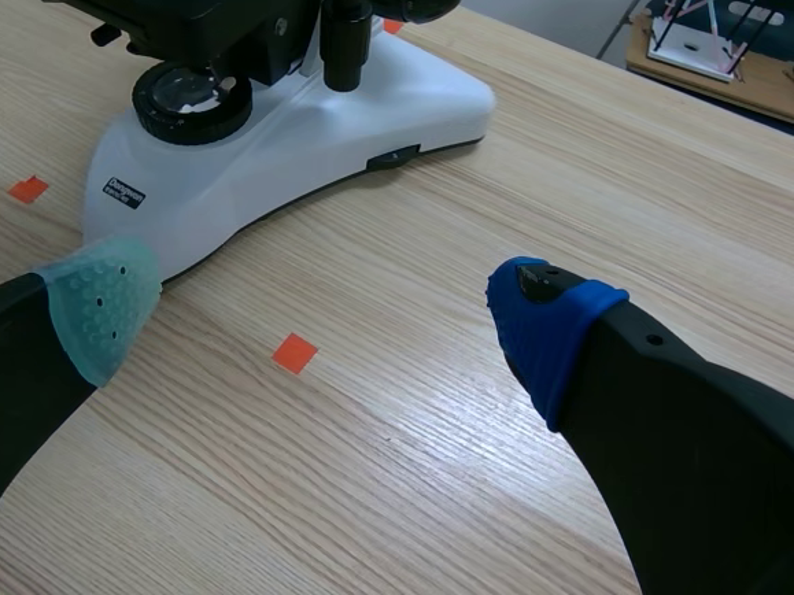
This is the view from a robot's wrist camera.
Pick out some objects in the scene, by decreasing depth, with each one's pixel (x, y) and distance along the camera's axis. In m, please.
- red tape square: [28, 191]; 0.354 m
- red tape square: [295, 353]; 0.309 m

